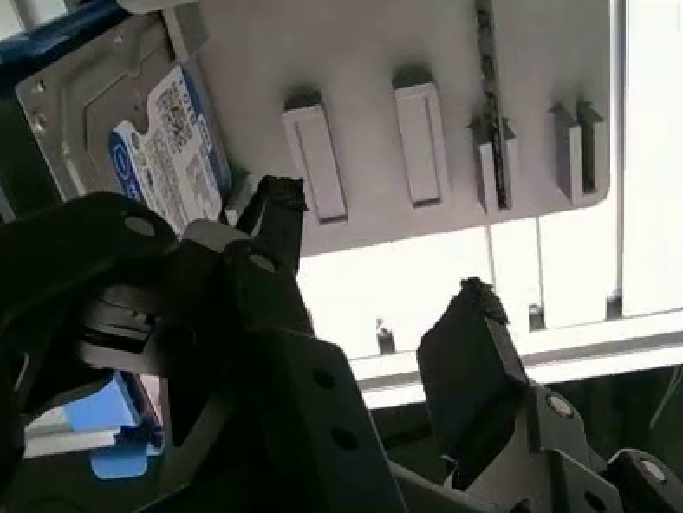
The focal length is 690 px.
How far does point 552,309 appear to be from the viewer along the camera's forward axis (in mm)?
358

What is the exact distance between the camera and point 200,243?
0.117m

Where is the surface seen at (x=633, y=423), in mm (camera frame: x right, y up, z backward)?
(624, -358, -1452)

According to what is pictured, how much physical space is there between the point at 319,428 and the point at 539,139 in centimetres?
25.7

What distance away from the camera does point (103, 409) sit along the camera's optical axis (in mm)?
188

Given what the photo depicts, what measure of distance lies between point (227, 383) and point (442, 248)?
0.257 metres

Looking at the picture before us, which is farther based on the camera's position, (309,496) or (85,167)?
(85,167)

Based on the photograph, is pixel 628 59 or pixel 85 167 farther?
pixel 628 59

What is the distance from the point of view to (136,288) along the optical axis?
103 millimetres

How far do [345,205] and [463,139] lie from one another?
6.0cm

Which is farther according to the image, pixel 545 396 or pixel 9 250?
pixel 545 396

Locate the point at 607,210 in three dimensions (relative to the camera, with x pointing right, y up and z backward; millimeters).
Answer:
(127, 22, -333)

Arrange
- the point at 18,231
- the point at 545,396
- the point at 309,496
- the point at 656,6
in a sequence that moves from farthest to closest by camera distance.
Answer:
the point at 656,6 > the point at 545,396 > the point at 18,231 > the point at 309,496

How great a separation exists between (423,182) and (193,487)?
0.248 meters

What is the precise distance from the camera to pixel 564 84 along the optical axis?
0.976 ft

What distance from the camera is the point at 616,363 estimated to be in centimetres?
37.0

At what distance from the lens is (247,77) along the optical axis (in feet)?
0.969

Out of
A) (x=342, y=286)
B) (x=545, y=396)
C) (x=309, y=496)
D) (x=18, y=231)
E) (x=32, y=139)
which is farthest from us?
(x=342, y=286)

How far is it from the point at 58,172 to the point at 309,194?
6.28 inches

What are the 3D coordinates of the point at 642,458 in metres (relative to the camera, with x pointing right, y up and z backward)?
(0.051, -0.034, -0.115)

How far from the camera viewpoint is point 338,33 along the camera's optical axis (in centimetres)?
28.8

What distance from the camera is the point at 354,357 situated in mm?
374

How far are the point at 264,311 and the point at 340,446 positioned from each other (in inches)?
1.10
